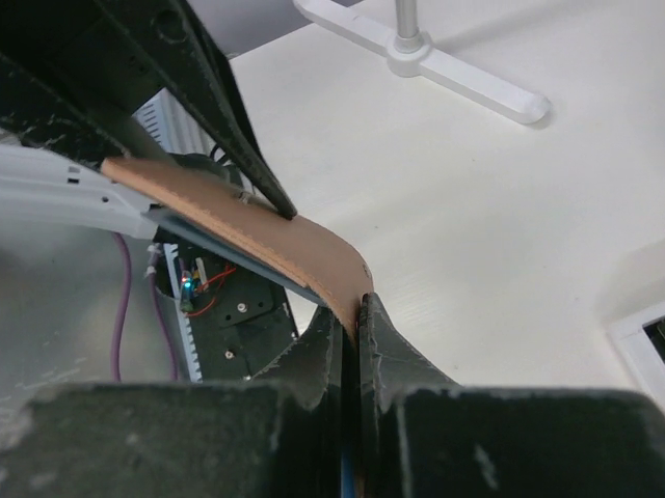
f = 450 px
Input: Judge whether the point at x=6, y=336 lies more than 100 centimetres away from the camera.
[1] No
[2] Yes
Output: 1
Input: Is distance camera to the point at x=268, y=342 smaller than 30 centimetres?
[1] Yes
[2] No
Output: 2
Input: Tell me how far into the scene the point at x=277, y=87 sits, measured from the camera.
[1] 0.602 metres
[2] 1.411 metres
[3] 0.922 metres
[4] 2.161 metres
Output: 1
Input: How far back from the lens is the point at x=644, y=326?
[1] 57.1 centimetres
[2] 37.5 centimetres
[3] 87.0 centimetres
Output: 2
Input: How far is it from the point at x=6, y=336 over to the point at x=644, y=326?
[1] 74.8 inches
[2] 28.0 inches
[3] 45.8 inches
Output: 2
